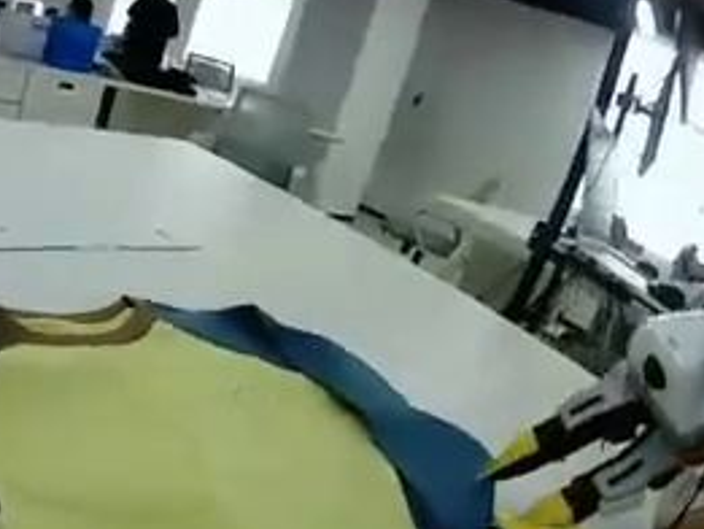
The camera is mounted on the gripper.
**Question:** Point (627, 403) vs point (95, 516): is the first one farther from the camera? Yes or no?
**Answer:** Yes.

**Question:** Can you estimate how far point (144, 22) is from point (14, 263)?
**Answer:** 455.4 centimeters.

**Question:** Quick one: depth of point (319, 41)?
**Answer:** 439.9 centimeters.

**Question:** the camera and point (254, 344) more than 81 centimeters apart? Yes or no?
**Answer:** No.

